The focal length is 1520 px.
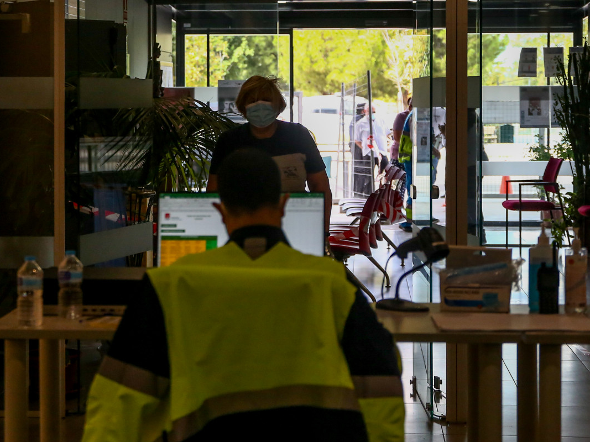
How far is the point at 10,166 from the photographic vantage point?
6877 millimetres

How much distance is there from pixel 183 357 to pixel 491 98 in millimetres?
14909

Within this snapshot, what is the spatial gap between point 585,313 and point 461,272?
1.33 ft

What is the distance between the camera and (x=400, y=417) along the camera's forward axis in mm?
2797

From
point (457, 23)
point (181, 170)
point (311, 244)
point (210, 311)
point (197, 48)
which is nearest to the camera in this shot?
point (210, 311)

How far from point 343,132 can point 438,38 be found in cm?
1713

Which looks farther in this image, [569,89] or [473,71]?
[569,89]

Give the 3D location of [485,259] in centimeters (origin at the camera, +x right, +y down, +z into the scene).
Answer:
(56, 11, 445)

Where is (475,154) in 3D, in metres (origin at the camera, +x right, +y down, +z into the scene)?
(0.78, -0.29, 6.59)

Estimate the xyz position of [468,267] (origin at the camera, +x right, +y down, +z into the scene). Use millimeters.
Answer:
(507, 137, 4450)

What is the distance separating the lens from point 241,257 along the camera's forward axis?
2782mm

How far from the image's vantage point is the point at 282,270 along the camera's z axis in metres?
2.61

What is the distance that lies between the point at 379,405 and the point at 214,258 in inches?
15.9

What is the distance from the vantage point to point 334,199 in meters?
25.5

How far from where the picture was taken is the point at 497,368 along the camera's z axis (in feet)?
13.5

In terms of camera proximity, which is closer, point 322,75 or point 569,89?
point 569,89

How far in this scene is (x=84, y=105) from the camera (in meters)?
6.71

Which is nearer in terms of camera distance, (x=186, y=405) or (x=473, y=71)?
(x=186, y=405)

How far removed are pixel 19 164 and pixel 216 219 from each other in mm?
2602

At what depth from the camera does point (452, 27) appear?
6.41m

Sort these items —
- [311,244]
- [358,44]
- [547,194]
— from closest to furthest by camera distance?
[311,244] → [547,194] → [358,44]

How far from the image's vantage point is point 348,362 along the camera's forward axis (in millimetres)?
2734

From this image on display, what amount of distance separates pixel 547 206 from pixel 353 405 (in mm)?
12608
